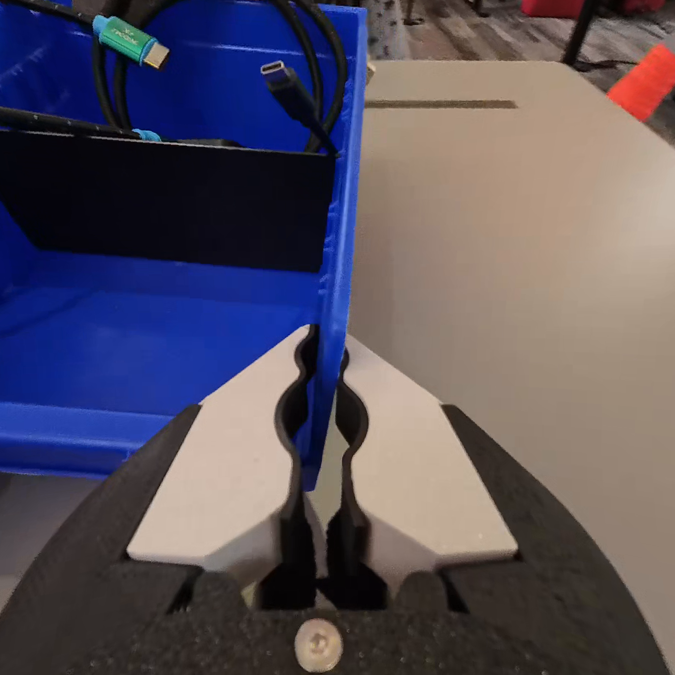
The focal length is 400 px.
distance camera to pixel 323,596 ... 16 cm
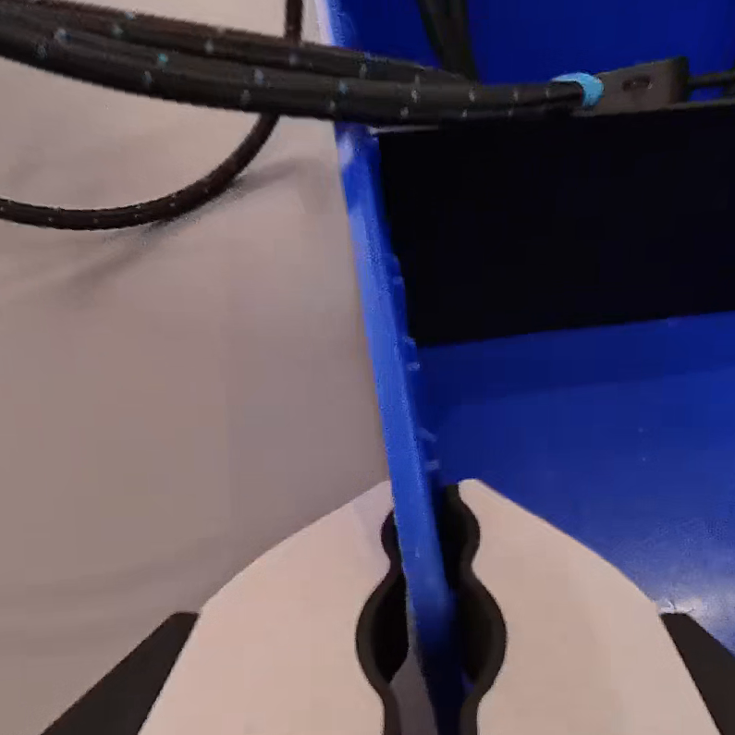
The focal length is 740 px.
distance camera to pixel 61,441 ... 24 cm
